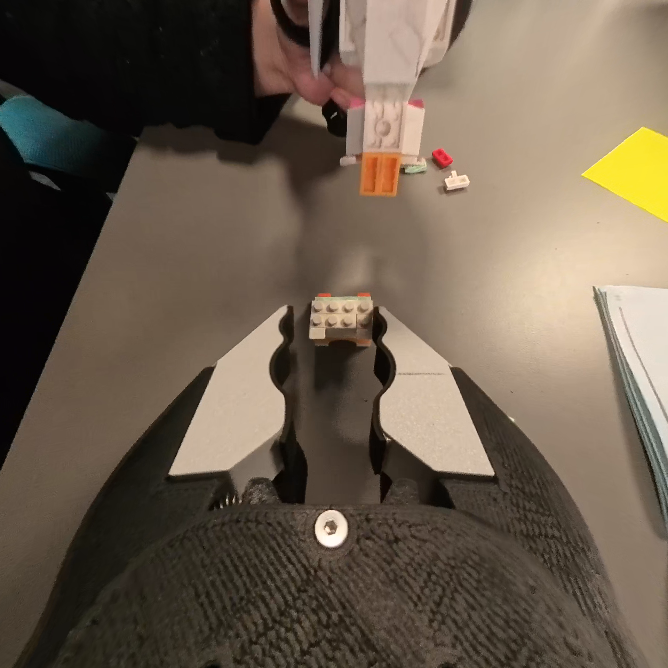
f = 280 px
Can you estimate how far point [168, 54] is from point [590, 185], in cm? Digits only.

33.2

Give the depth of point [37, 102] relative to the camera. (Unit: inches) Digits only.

12.9

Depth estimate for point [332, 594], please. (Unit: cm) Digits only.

4.3

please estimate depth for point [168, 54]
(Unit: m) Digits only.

0.218

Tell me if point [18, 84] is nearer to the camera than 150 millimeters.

No

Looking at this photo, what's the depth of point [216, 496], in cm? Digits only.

5.9

